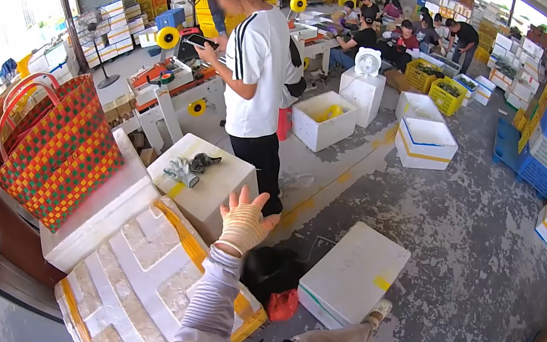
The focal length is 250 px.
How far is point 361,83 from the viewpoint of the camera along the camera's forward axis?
81.99 inches

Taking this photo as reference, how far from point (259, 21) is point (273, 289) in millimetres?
1272

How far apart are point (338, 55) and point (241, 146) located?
2.32 meters

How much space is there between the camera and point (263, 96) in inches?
39.38

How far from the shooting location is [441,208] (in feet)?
5.74

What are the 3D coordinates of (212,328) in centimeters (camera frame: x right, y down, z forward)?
(-10.8, 27.0, 35.5)

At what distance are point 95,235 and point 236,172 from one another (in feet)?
2.30

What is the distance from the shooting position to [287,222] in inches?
67.85

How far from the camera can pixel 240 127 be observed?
3.696 feet

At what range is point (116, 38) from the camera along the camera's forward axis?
13.651 feet

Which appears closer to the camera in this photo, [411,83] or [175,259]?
[175,259]

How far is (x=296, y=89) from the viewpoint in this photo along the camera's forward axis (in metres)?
2.03

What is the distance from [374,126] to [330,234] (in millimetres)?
1355

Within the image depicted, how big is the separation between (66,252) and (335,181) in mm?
1854

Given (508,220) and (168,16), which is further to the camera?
(168,16)

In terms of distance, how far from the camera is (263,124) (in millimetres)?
1112

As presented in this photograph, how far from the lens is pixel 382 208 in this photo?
5.829 ft

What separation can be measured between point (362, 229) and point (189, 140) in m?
1.06

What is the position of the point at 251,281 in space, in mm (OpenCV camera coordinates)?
(-127, 609, 1272)

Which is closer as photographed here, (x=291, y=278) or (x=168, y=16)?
(x=291, y=278)

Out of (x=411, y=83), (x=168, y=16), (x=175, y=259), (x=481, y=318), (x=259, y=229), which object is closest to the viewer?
(x=259, y=229)

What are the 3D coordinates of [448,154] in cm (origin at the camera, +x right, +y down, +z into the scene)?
(157.6, -15.8, 183.0)

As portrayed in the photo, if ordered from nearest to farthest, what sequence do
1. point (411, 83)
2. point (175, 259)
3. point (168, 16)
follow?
point (175, 259) → point (411, 83) → point (168, 16)
